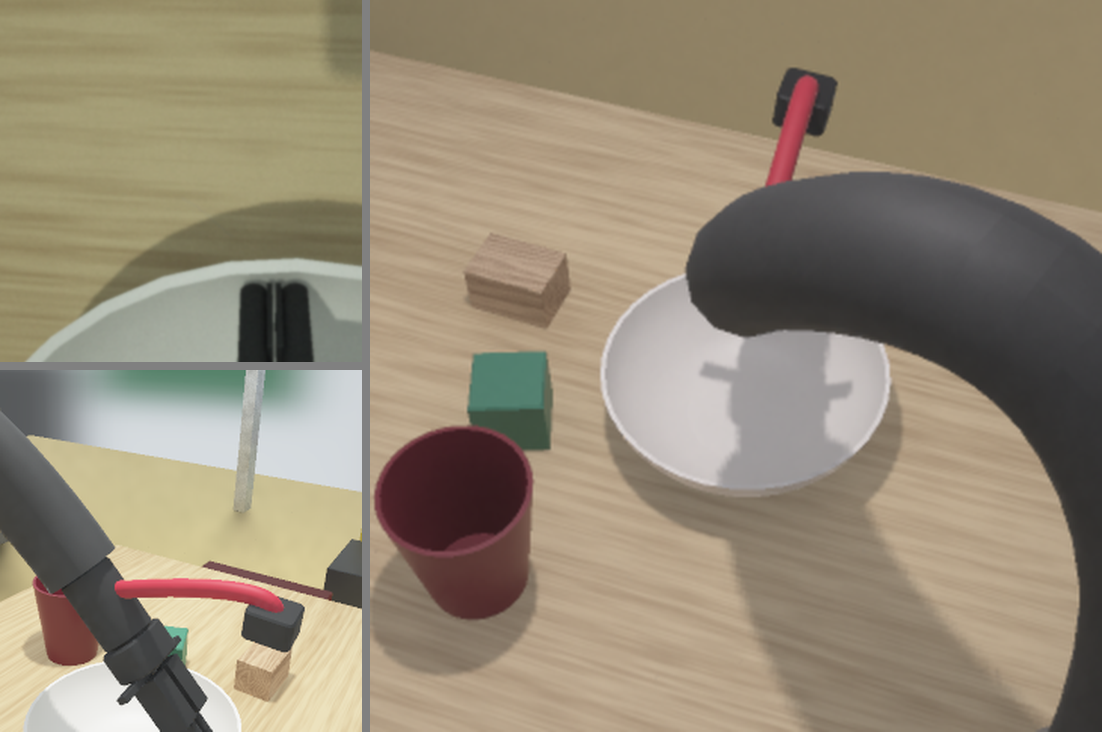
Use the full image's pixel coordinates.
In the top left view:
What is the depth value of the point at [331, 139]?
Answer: 16.0 cm.
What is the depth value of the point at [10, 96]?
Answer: 18.8 cm.
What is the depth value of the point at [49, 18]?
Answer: 18.4 cm.
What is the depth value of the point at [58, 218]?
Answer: 18.4 cm.
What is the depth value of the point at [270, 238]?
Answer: 16.5 cm.
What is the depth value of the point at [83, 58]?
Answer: 18.1 cm.
